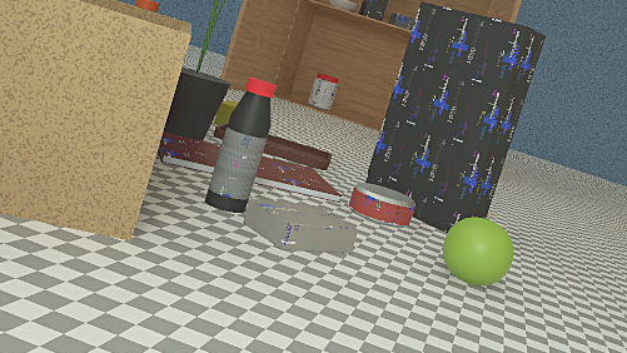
- Which lies at the greater depth: the box at (454, 113) or the bottle at (242, 149)? Tell me briefly.
- My answer is the box.
- Is the spot at (265, 56) more in the foreground than the spot at (482, 185)? (yes/no)
- no
- If you measured from the camera, would the spot at (401, 190) or the spot at (19, 215) be closer? Tell me briefly.
- It looks like the spot at (19, 215) is nearer.
- How far is the book at (267, 173) from me, looking through this camera, in centimeters? Tell me briefly.
- Its depth is about 98.3 cm.
